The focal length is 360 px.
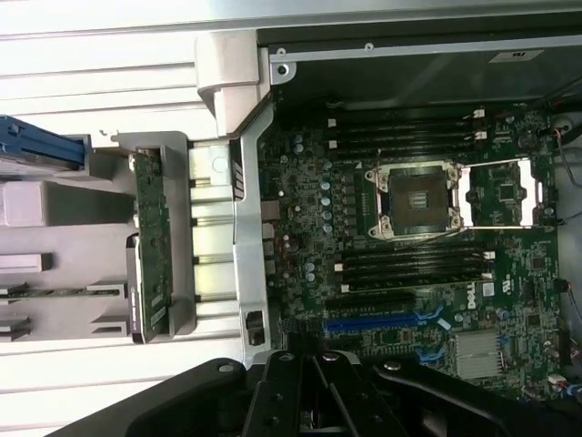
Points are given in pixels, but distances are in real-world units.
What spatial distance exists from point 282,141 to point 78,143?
0.184 meters

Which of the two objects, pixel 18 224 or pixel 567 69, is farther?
pixel 567 69

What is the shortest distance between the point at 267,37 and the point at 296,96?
0.096 m

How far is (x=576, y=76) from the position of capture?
287 mm

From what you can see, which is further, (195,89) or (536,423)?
(195,89)

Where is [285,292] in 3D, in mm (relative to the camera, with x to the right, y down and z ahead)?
(-5, 69, 353)

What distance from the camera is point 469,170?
33.9 centimetres

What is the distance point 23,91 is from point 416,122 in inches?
15.66

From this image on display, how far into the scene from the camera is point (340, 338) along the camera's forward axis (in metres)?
0.356

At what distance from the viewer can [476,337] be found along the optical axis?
35.4cm

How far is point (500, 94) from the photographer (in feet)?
1.084

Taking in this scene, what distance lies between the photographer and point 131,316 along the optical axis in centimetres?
29.1

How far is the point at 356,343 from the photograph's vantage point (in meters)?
0.356

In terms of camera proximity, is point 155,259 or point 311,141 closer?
point 155,259

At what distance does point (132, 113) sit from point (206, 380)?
34.0 cm

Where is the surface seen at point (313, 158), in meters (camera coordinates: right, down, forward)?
(0.023, -0.062, 0.349)

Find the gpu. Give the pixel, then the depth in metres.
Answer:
(153, 246), 0.306 metres

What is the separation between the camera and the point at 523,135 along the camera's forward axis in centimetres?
35.0
